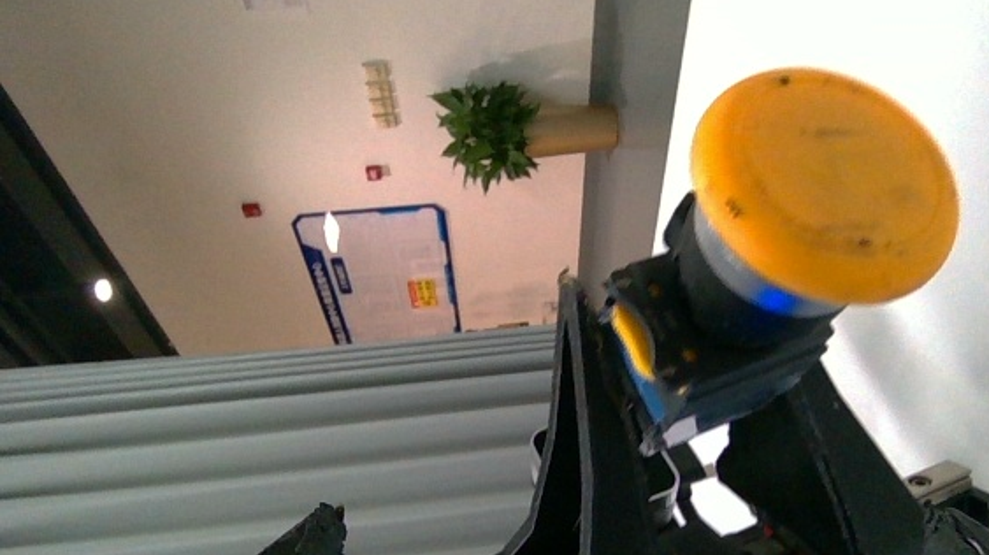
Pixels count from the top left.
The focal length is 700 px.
Report the depth value at the yellow button at pixel 826,187. No need to be exact. Spell it out. -> Eighty-nine millimetres.
need width of the yellow button at pixel 826,187
No need to be exact. Spell it out. -> Thirty-five millimetres.
